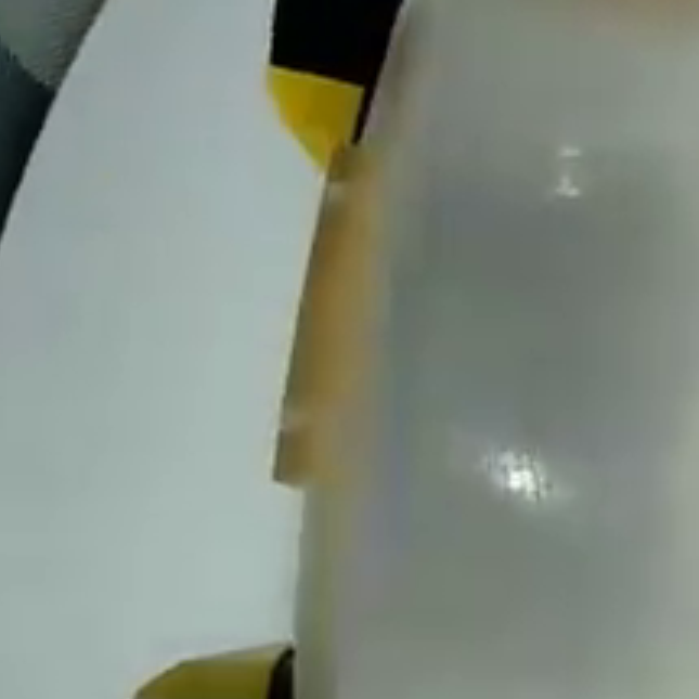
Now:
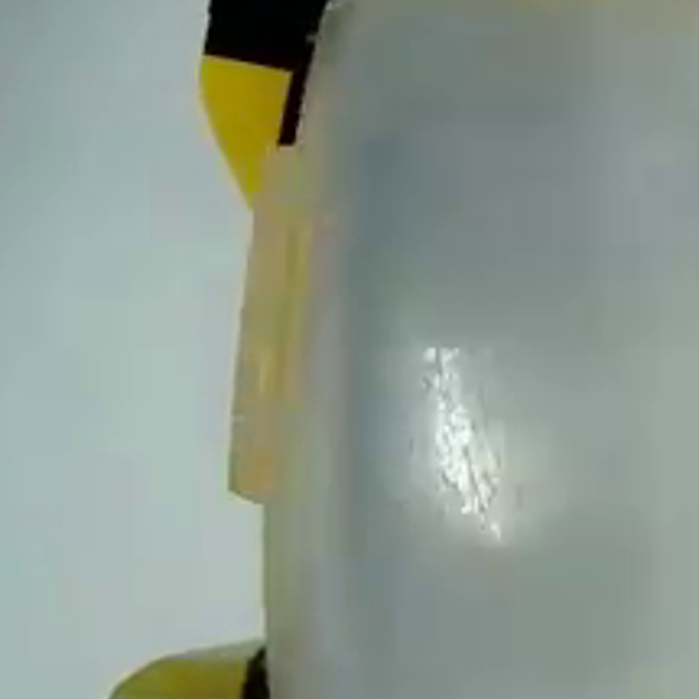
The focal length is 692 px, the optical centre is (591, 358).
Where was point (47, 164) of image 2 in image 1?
out of view
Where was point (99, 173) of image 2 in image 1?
out of view
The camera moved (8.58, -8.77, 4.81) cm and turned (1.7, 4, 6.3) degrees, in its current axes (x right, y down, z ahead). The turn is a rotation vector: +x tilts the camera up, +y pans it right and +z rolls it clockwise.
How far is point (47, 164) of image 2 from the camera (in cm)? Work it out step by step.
Match in image 1: out of view, so can't triangulate
Depth by eye ≈ 17.9 cm
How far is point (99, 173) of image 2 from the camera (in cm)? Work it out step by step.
Match in image 1: out of view, so can't triangulate
Depth by eye ≈ 18.0 cm
